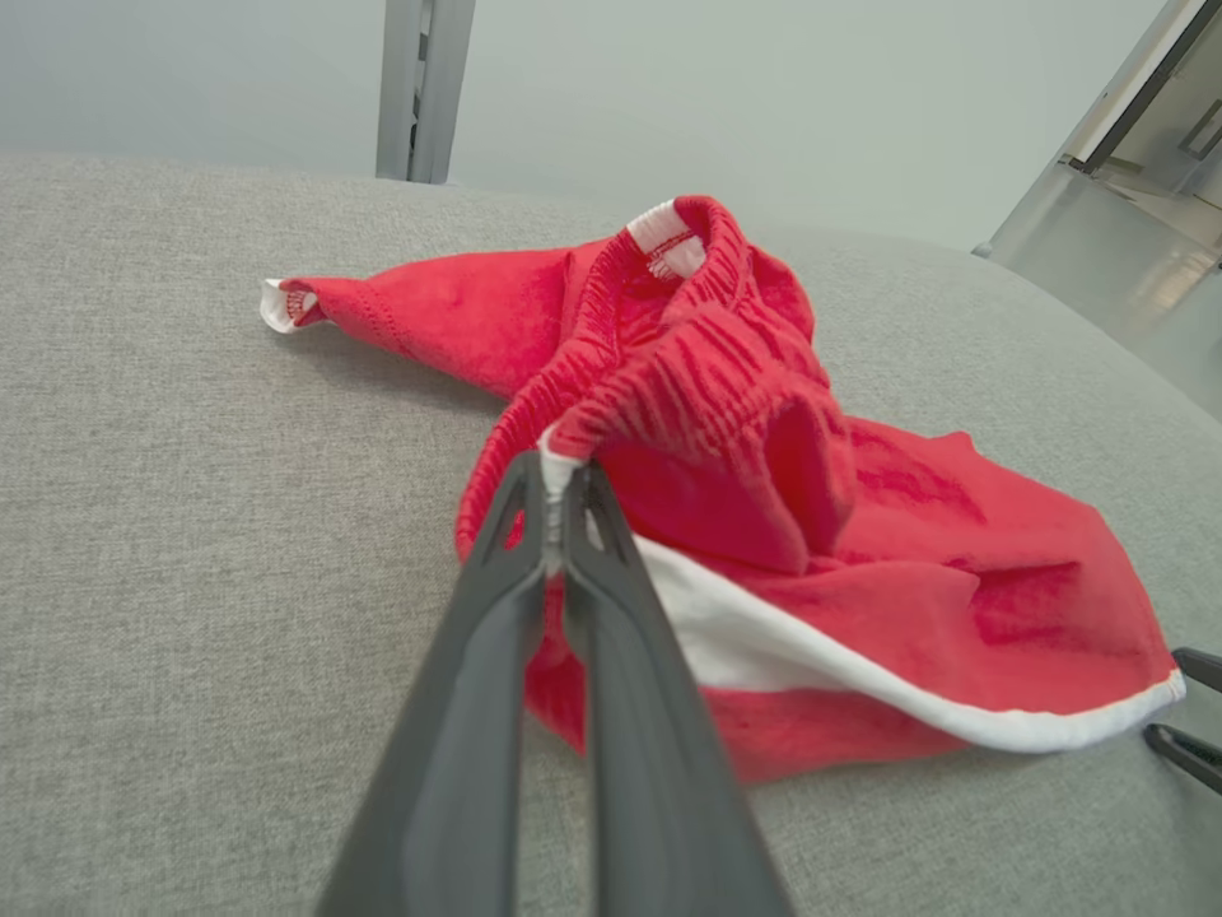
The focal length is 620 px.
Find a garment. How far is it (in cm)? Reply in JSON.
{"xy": [905, 600], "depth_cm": 15.7}
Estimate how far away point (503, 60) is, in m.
0.599
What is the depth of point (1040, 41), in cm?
76.7
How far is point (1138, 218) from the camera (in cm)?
302.8
